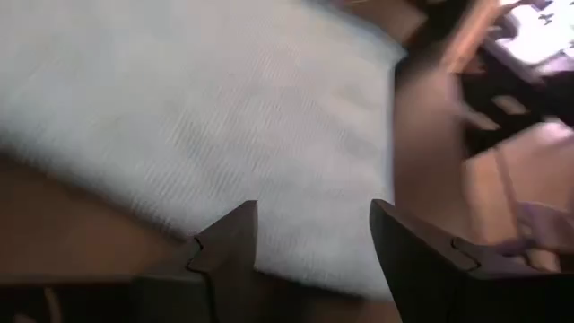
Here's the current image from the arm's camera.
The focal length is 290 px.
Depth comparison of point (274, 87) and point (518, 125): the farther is point (518, 125).
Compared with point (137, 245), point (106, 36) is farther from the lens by 3.5 centimetres.
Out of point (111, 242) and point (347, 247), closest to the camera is point (111, 242).
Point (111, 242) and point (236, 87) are 9.6 centimetres apart.
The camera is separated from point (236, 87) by 15.7 centimetres.
